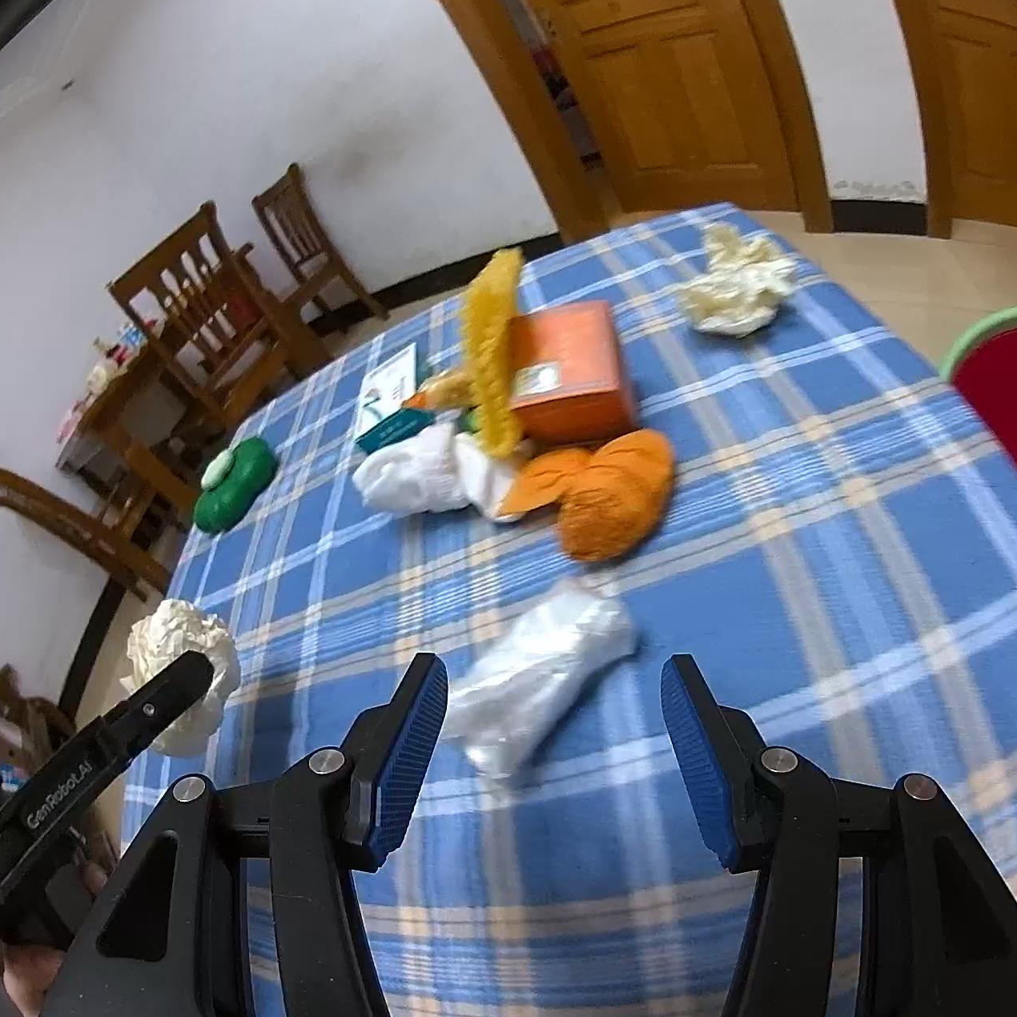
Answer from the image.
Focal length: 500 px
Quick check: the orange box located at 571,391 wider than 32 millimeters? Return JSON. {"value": true}
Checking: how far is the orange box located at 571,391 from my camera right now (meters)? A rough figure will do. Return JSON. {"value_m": 0.18}
